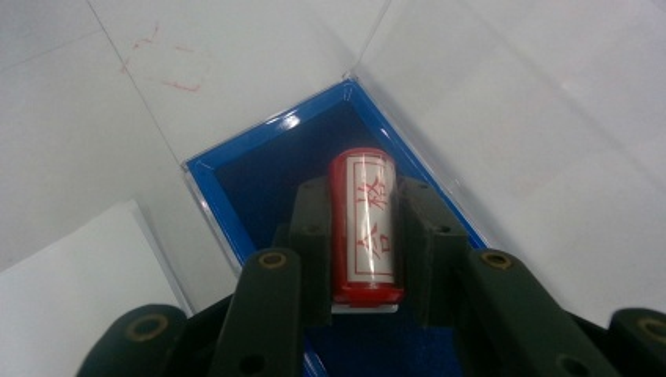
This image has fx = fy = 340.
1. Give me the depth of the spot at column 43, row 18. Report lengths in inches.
Approximately 7.3 in
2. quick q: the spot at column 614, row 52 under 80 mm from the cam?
No
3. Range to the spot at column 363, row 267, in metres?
Approximately 0.085 m
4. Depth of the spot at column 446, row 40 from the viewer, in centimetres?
Approximately 18.8 cm
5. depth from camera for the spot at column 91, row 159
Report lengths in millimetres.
Approximately 157 mm
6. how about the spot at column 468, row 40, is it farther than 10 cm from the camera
Yes
